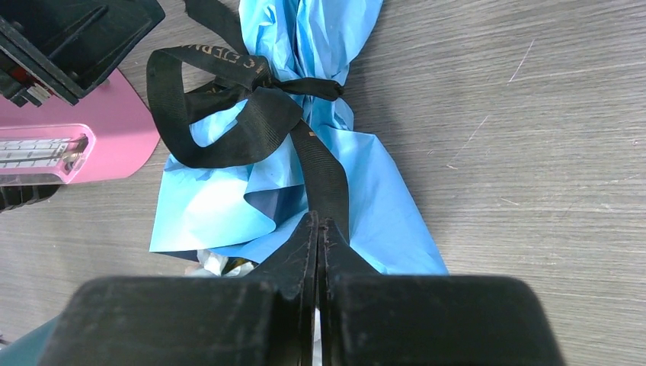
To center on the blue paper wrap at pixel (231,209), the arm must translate left.
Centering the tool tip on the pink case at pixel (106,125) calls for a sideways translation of 19.8 cm left.
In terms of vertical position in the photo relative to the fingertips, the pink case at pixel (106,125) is further up.
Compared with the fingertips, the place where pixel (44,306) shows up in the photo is lower.
